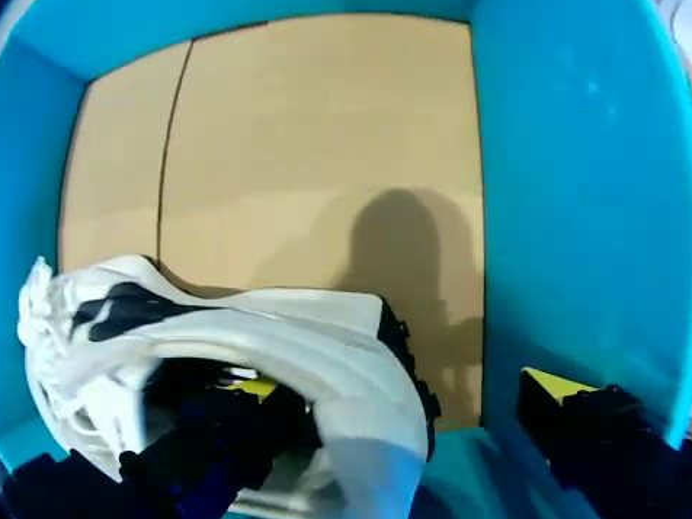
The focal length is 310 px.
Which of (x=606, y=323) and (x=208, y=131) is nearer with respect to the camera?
(x=606, y=323)

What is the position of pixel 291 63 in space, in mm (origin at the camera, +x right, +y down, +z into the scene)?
(-43, -127, 170)

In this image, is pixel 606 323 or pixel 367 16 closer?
pixel 606 323

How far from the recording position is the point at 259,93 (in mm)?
172

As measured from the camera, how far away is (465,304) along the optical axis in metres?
0.167

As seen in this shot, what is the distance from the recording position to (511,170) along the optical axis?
13.0 cm

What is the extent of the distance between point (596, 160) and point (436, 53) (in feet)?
0.476

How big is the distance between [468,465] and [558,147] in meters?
0.165

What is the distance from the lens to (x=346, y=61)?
0.168m

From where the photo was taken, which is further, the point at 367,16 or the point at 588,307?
the point at 367,16

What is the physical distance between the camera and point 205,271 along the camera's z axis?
176mm

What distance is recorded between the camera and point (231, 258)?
0.175m

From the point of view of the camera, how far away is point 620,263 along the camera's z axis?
0.200 ft

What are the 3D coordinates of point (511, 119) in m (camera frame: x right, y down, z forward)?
(0.078, -0.071, 0.125)

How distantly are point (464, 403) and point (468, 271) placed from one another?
0.085m

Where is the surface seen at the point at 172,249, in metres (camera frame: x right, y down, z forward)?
(-0.115, -0.007, 0.178)

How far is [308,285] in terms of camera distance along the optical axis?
0.172 m

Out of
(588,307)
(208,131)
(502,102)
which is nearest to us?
(588,307)

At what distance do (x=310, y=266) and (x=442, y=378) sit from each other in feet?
0.336

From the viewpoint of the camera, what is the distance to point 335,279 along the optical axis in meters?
0.172

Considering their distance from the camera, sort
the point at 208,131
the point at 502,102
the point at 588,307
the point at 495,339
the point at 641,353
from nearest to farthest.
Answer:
the point at 641,353 < the point at 588,307 < the point at 502,102 < the point at 495,339 < the point at 208,131

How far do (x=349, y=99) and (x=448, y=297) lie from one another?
0.133 m

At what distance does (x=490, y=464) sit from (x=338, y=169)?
7.41 inches
